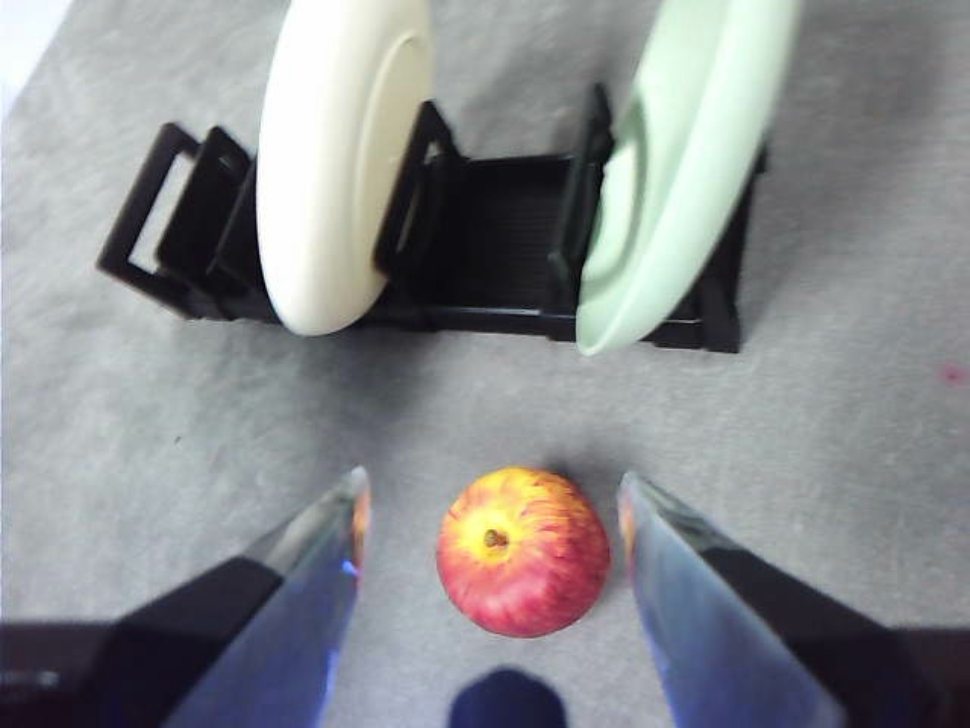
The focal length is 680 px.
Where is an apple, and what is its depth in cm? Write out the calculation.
Position in the image: (523, 546)
Edges: (462, 492), (583, 614)
Apparent size = √((583 - 462)² + (614 - 492)²) = 172 px
Actual size ≈ 7.2 cm
Distance from the camera = focal length × actual size / apparent size = 680 × 7.2 / 172 = 28.5 cm
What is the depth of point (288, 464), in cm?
42.1
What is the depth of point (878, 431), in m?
0.30
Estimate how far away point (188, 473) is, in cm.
45.2
